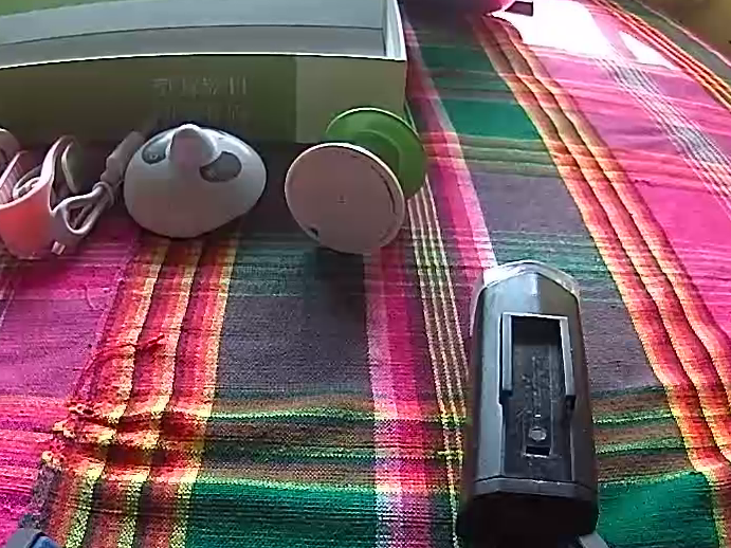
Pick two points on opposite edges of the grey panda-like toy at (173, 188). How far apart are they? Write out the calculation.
True span: about 4.2 cm
Edges: (127, 211), (252, 149)
Apparent span = sqrt((252 - 127)^2 + (211 - 149)^2) = 140 px
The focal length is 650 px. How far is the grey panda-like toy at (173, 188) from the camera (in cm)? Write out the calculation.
Depth = focal length * true span / apparent span = 650 * 4.2 / 140 = 19.5 cm
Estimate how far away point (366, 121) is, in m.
0.18
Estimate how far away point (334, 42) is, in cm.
30.4
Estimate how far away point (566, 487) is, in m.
0.11
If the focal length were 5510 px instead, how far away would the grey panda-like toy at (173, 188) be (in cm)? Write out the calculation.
Depth = focal length * true span / apparent span = 5510 * 4.2 / 140 = 165.3 cm
